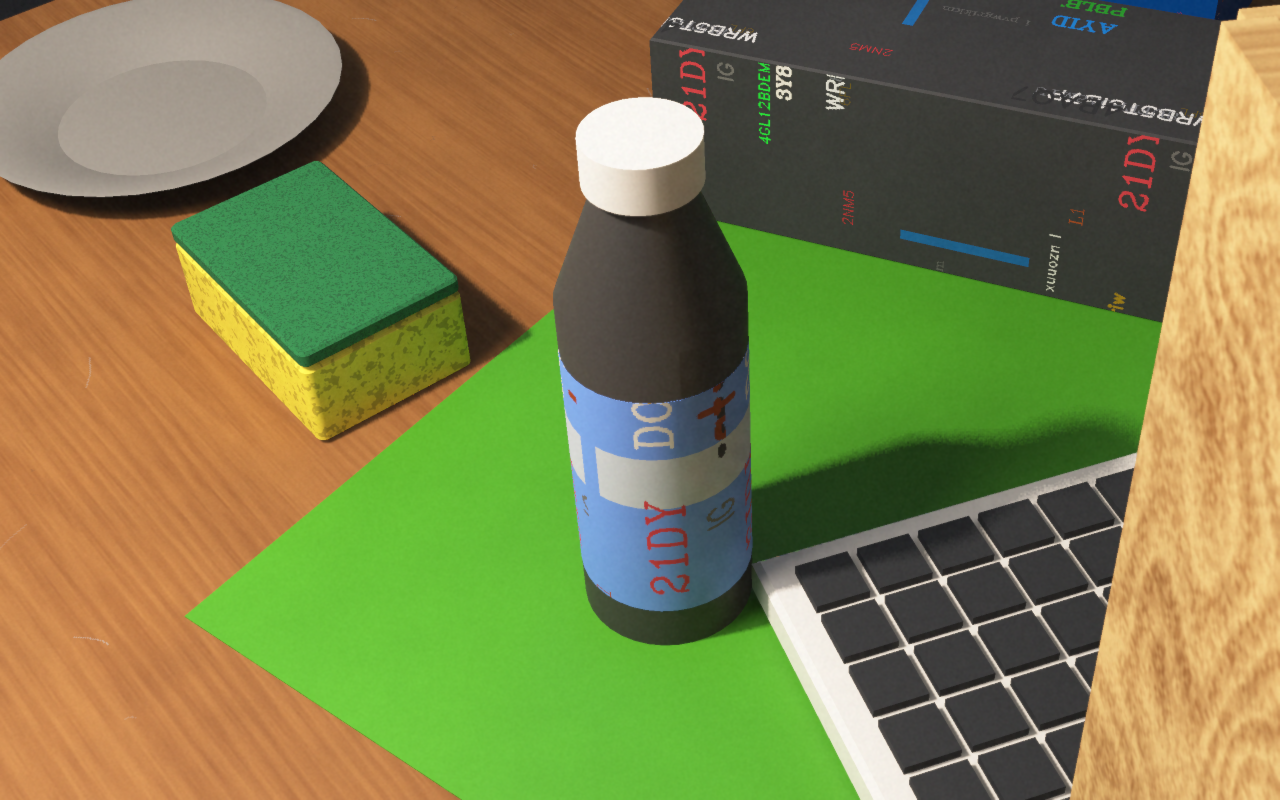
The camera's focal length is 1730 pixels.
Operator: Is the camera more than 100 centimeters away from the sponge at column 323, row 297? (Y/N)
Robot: N
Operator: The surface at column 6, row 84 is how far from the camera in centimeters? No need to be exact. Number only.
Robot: 71
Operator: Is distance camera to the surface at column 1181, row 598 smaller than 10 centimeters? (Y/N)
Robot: N
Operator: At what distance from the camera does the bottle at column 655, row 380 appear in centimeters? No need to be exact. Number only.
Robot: 42
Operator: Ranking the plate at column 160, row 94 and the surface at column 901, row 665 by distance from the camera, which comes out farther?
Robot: plate at column 160, row 94
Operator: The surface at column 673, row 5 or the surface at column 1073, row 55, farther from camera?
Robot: surface at column 673, row 5
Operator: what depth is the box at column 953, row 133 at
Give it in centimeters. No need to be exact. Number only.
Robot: 57
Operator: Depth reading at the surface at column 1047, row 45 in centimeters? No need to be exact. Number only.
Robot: 58
